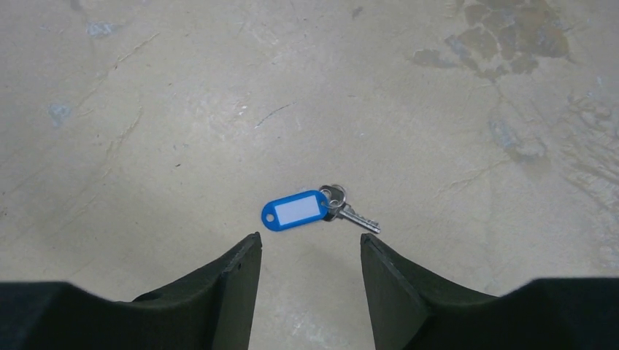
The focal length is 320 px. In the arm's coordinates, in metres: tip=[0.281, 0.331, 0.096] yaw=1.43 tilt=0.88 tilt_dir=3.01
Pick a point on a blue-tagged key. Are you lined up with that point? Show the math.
Blue-tagged key: pixel (299, 209)
Spot straight below the gripper: (313, 222)
Offset right in the image ≈ -0.010 m
Offset up in the image ≈ 0.010 m
Image right, in the arm's axes = (cos(yaw), sin(yaw)) = (cos(1.43), sin(1.43)) = (0.140, 0.990)
Image up, in the arm's axes = (-sin(yaw), cos(yaw)) = (-0.990, 0.140)
Move = offset right × image right + offset up × image up = -0.010 × (0.140, 0.990) + 0.010 × (-0.990, 0.140) = (-0.011, -0.009) m
New position = tip + move = (0.281, 0.331) + (-0.011, -0.009) = (0.270, 0.322) m
Distance to move = √((-0.011)² + (-0.009)²) = 0.014 m
Lined up (within 0.02 m)? 0.014 < 0.02, so yes
